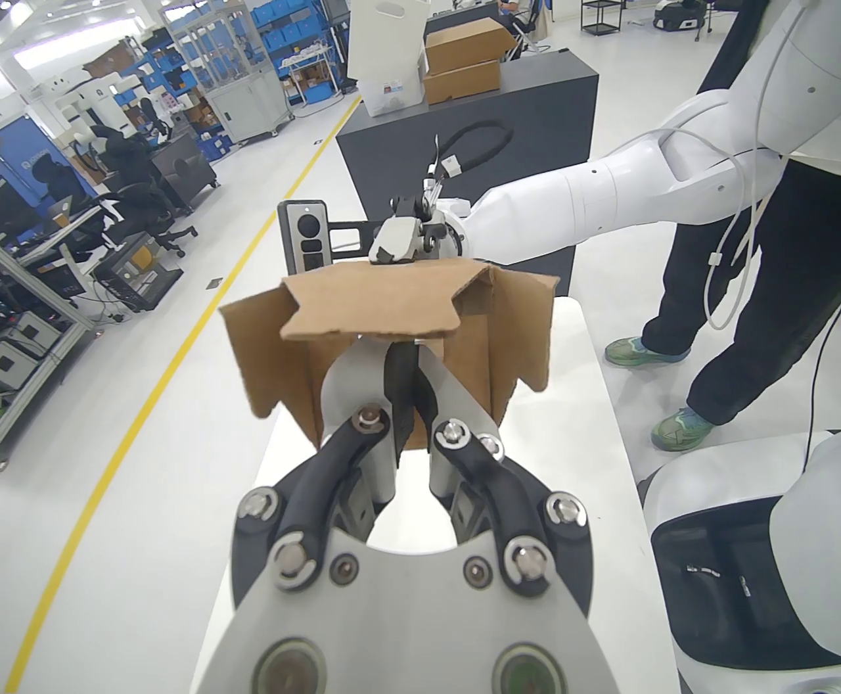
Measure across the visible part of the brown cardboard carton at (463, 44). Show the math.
Actual size ≈ 22.0 cm
Edges: (426, 53), (510, 34)
Apparent size = √((510 - 426)² + (53 - 34)²) = 86 px
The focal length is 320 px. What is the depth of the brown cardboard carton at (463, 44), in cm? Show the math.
Distance from the camera = focal length × actual size / apparent size = 320 × 22.0 / 86 = 81.9 cm
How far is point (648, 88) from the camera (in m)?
2.616
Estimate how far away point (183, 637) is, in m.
1.001
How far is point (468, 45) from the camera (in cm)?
77.5
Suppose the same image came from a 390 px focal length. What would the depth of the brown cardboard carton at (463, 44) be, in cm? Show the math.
Distance from the camera = focal length × actual size / apparent size = 390 × 22.0 / 86 = 99.8 cm
